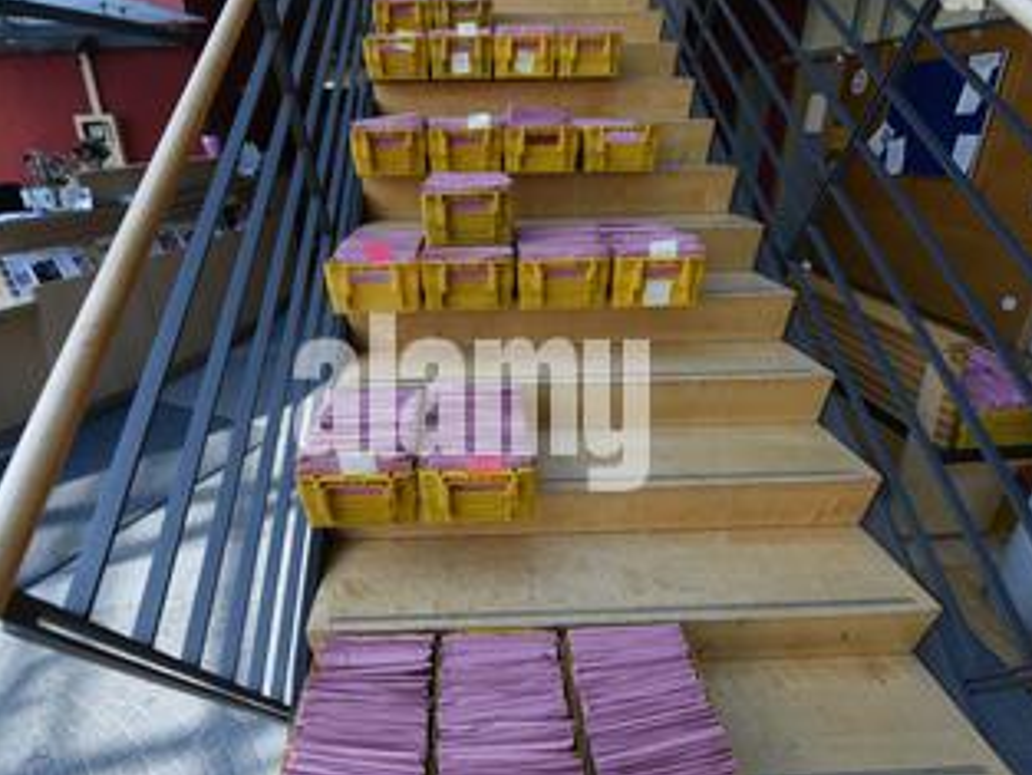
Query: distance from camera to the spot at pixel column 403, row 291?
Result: Its depth is about 1.84m.
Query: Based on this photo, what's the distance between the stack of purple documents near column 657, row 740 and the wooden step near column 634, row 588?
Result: That's roughly 0.37m.
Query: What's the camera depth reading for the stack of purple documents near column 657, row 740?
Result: Somewhere near 1.31m.
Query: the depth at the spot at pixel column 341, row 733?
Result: About 1.33m from the camera.
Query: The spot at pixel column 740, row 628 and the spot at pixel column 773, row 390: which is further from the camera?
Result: The spot at pixel column 773, row 390 is the more distant one.
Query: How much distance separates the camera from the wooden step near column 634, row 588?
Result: 1.62m from the camera.
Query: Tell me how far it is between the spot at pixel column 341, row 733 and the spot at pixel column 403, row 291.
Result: Somewhere around 1.01m.
